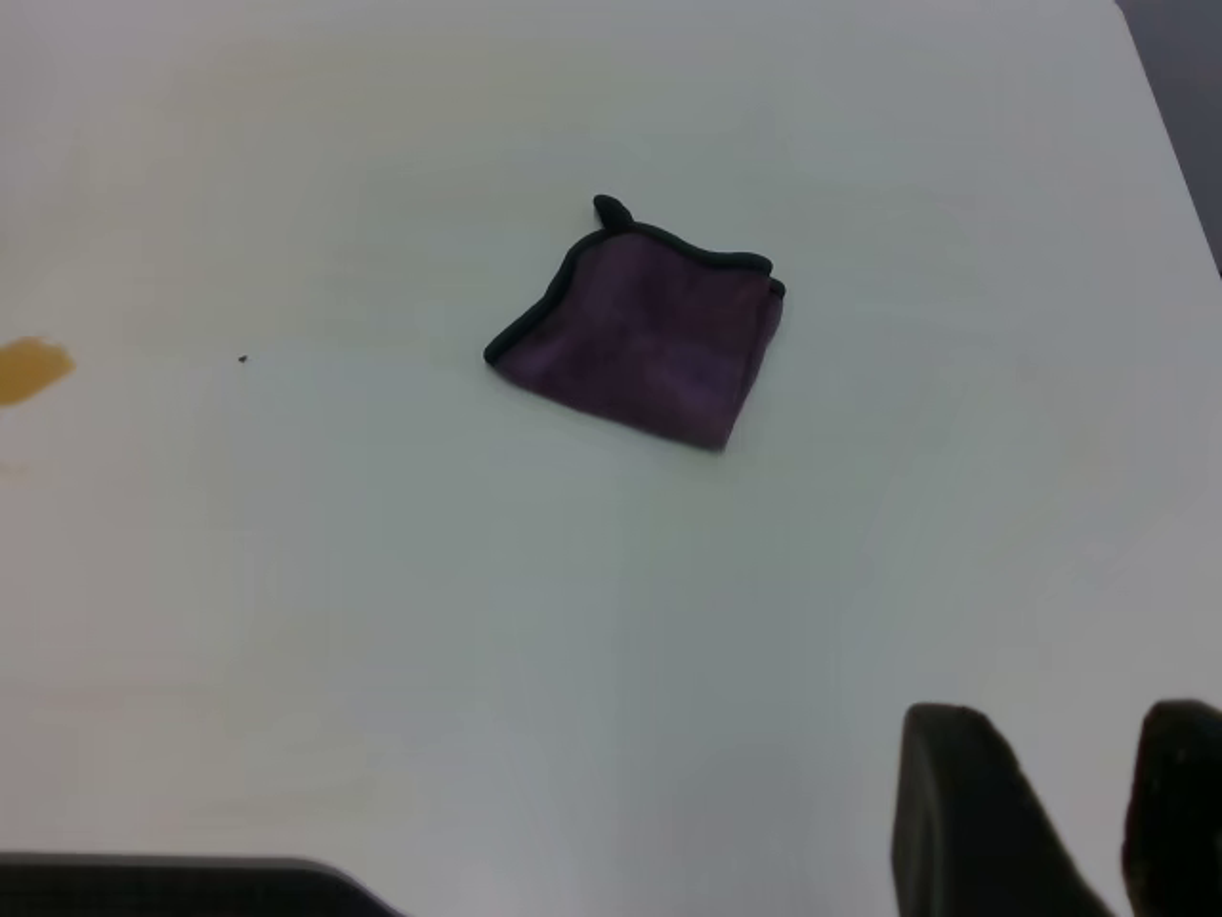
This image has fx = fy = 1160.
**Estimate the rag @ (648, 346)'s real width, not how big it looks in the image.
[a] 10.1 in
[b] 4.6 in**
b

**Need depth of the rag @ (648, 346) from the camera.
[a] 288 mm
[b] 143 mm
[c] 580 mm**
c

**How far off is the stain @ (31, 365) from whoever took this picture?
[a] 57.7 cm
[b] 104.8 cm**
a

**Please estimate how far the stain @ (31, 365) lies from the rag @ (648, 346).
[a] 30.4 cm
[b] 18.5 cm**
a

